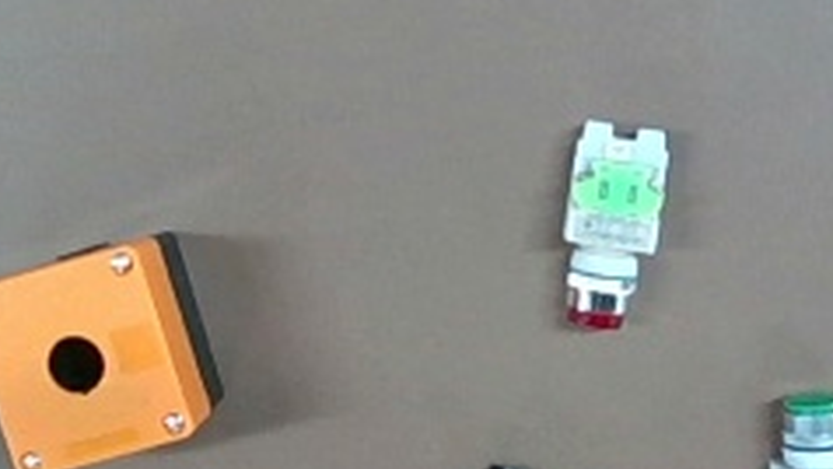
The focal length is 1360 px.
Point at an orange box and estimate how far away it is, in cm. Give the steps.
Position in the image: (89, 341)
Opposite edges: (63, 261), (125, 454)
Size in pixels = sqrt((125 - 63)^2 + (454 - 261)^2) = 203 px
Physical size ≈ 7.7 cm
Distance from the camera = focal length * physical size / size in pixels = 1360 * 7.7 / 203 = 51.6 cm
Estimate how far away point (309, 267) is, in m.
0.57
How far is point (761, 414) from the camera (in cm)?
58.6
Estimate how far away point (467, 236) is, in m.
0.57
